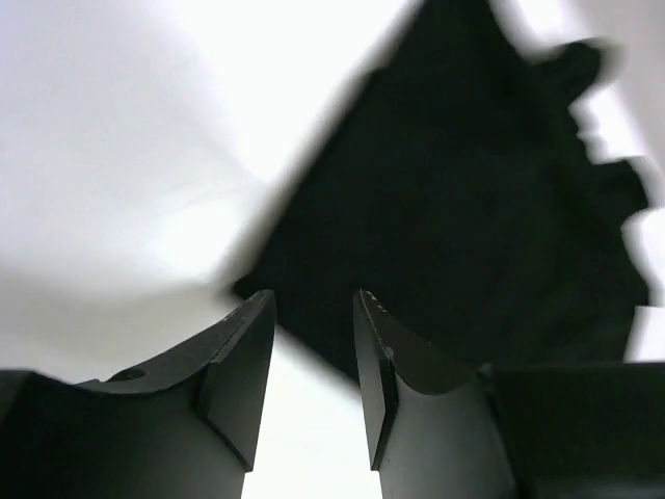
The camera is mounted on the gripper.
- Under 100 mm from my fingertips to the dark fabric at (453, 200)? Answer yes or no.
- no
